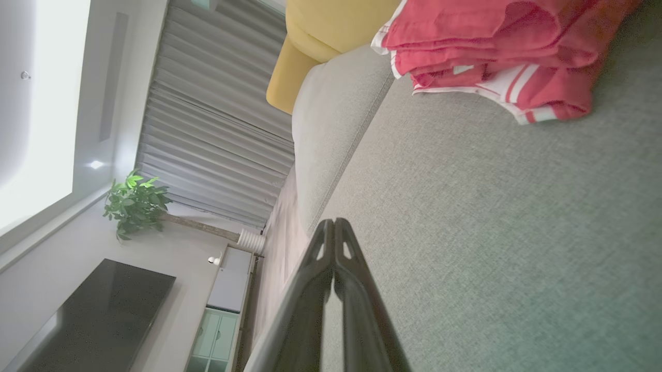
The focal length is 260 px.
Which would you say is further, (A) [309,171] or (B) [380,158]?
(A) [309,171]

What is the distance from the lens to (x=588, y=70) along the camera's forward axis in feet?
0.381

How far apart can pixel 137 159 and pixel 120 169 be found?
0.254 m

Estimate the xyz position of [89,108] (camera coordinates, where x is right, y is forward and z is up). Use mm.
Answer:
(-2652, 2676, 1074)

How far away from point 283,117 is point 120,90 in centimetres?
200.3

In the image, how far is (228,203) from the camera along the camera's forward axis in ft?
13.435

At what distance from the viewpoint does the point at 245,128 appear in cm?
361.9

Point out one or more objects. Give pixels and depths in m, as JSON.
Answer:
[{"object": "potted plant", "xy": [135, 204], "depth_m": 2.961}]

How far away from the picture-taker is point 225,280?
2.697 m

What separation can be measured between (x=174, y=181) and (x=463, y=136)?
14.296 ft

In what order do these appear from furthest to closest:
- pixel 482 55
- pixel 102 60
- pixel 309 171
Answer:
pixel 102 60, pixel 309 171, pixel 482 55

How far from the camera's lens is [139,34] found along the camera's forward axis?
2.867 m

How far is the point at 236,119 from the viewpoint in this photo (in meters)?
3.545

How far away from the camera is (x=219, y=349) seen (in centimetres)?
209.9

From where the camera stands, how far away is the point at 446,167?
196 mm

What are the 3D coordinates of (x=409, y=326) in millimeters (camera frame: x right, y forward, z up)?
(54, 177, -84)

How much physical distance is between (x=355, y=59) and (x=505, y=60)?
2.233 ft

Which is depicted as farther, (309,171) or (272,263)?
(272,263)
